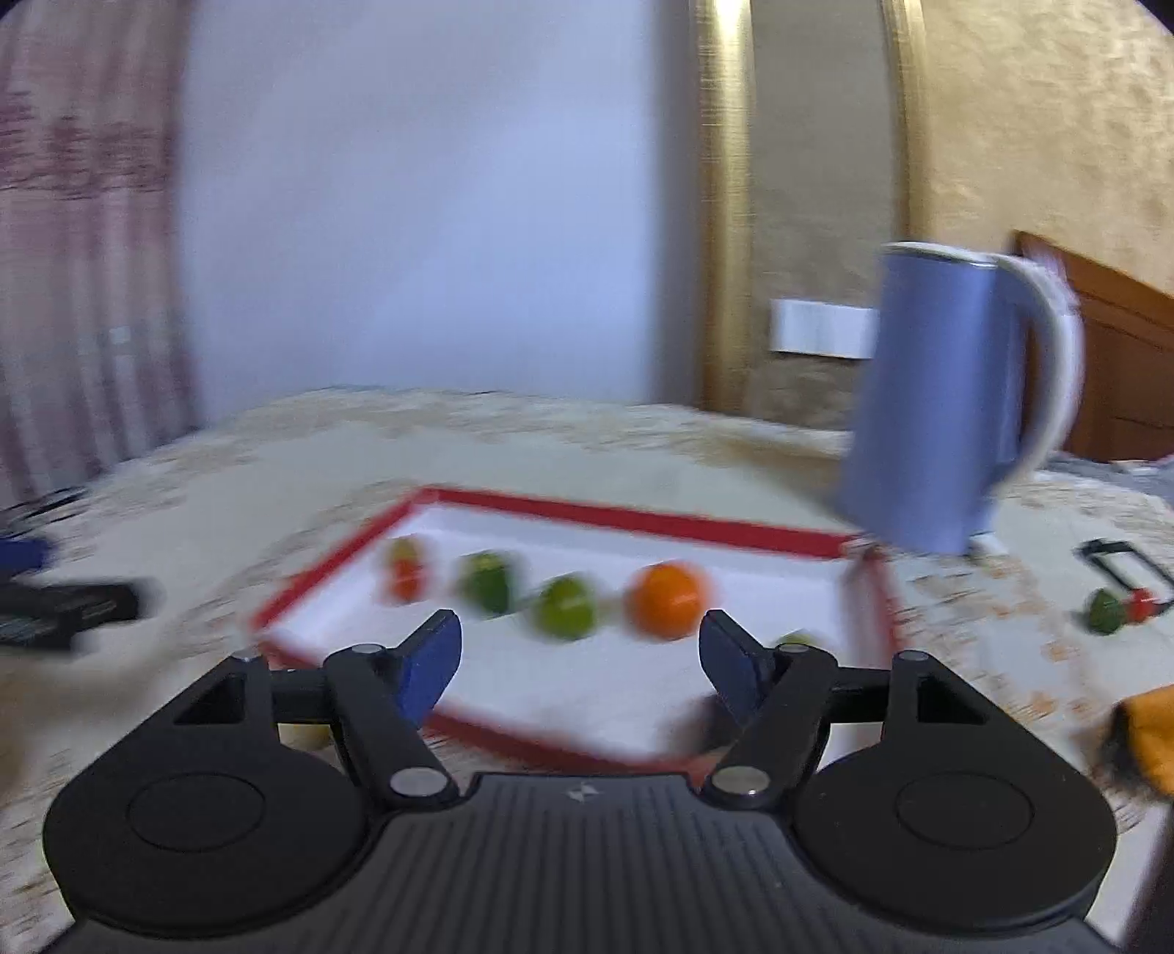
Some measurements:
- To get to the green tomato at (564, 610), does the blue kettle at (939, 398) need to travel up or down in the frame?
= down
- Is the green tomato at (564, 610) more than 7.1 cm in width? Write 1 for yes and 0 for no.
= 0
- Tell me whether the blue kettle at (939, 398) is left or right of the green tomato at (564, 610) in the image.
= right
